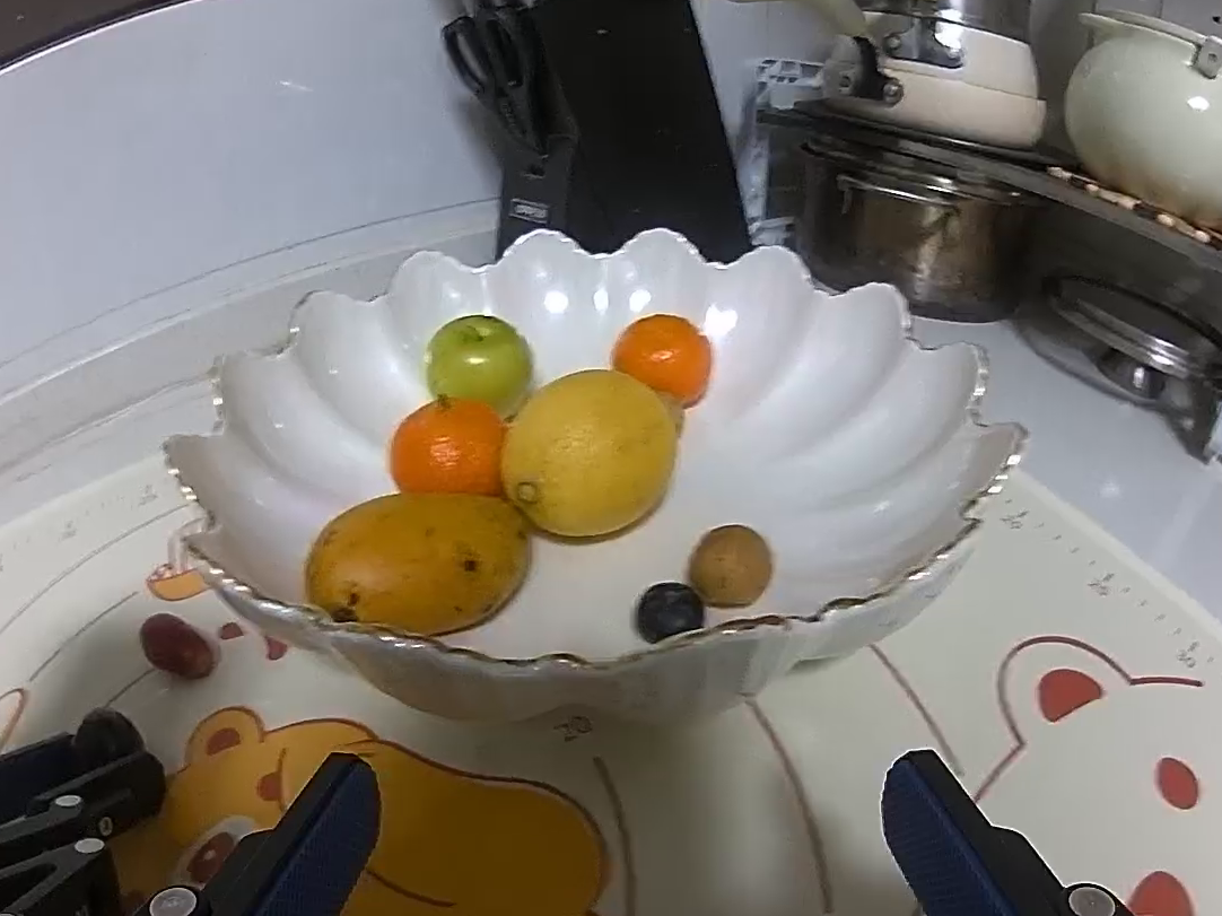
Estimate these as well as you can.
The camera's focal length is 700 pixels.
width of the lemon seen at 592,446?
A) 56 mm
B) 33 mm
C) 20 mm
A
